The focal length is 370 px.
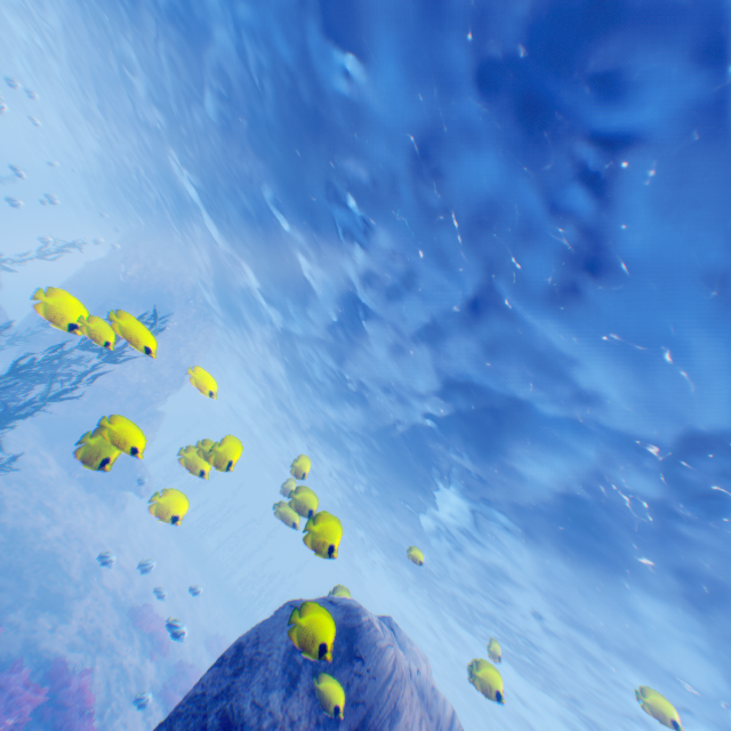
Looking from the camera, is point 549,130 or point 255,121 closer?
point 549,130

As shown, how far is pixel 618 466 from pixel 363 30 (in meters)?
10.9

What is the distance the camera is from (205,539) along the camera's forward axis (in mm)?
54688

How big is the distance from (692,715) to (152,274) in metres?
33.2

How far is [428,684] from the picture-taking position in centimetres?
642

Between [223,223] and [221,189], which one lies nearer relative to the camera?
[221,189]

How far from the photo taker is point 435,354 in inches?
444

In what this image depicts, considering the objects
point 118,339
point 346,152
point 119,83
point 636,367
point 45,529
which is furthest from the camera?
point 119,83

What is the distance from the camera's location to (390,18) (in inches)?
266

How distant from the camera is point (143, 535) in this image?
2664cm

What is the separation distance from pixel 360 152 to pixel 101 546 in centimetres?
2161

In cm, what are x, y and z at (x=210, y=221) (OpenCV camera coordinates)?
(-775, -724, 1831)

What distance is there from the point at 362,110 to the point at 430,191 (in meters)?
2.42

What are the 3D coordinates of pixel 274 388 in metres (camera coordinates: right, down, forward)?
(-6.82, 1.76, 27.47)

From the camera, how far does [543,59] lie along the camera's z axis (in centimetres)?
550

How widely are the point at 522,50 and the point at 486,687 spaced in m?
9.87

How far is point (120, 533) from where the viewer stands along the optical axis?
22312mm

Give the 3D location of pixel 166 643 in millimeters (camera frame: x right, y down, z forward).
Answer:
(-8929, 12460, 16375)

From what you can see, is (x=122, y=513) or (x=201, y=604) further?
(x=201, y=604)

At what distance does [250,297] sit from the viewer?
20281 millimetres

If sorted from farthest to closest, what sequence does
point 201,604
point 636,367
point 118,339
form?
point 201,604, point 118,339, point 636,367

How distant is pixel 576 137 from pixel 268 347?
1973cm

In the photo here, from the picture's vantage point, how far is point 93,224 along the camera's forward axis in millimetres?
47656
